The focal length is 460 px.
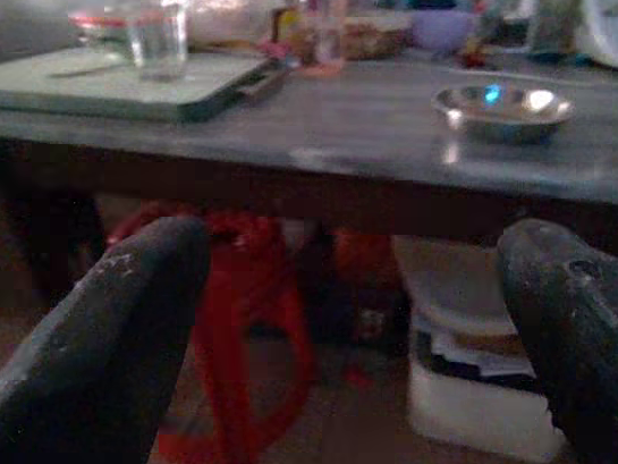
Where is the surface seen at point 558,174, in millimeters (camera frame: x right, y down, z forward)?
(202, -47, 365)

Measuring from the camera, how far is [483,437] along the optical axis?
2.844ft

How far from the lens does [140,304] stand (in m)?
0.07

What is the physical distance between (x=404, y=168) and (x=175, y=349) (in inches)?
12.90

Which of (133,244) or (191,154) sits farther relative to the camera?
(191,154)

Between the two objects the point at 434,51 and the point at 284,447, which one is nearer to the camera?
the point at 434,51

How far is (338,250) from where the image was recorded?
106.0 centimetres

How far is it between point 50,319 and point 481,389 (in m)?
0.85

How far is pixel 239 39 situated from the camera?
0.71 meters

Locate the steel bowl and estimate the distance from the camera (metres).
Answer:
(502, 110), 0.480 metres

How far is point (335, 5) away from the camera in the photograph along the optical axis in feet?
2.04

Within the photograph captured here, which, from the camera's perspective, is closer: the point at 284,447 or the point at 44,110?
the point at 44,110

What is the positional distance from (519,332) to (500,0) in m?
0.92

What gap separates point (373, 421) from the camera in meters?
0.96

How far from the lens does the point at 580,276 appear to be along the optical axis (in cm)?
7.1

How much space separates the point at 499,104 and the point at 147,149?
14.34 inches

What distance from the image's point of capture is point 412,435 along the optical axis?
0.94 m

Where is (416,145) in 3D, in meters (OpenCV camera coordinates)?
(0.099, -0.079, 0.418)
